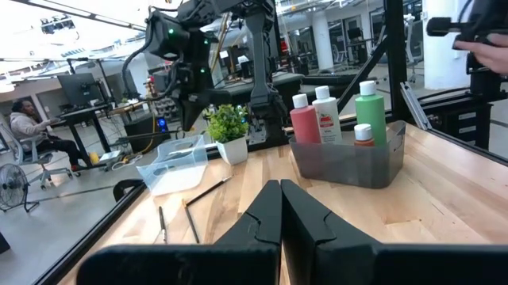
1. To line up the gripper with the red bottle at 304,118, which way, left or right, should the gripper be moved in the camera's view?
right
2. If each half of the frame held a separate inventory, which half's inventory, left or right, would be missing the green bottle at 369,102?
left
